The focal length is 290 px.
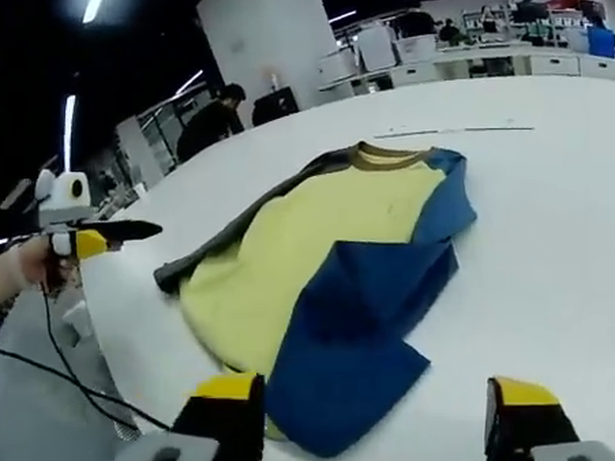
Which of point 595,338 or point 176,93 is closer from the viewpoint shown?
point 595,338

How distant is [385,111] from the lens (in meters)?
0.686

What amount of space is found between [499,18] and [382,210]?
5.990m

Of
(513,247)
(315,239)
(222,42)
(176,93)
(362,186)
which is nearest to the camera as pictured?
(513,247)

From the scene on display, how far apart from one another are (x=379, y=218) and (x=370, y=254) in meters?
0.107

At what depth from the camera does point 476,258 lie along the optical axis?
18.6 centimetres

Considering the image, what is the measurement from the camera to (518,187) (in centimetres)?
22.8

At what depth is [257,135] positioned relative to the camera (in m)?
1.163

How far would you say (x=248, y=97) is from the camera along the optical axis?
287.1 centimetres

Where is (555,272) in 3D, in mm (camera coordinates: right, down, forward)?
(165, 28, 140)

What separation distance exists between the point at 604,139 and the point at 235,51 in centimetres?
328.4

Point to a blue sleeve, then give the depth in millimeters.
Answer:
(355,323), 160 millimeters

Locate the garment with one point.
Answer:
(314, 262)

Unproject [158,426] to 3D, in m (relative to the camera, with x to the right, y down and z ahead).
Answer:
(-0.134, 0.154, 0.175)

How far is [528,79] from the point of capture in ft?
1.928

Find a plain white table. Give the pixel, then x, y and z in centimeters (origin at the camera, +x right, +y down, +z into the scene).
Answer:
(599,236), at (22.1, 0.2, 13.6)

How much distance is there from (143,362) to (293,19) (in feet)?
10.344

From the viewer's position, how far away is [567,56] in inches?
43.77

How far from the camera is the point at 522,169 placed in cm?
24.9

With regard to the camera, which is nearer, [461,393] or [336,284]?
[461,393]
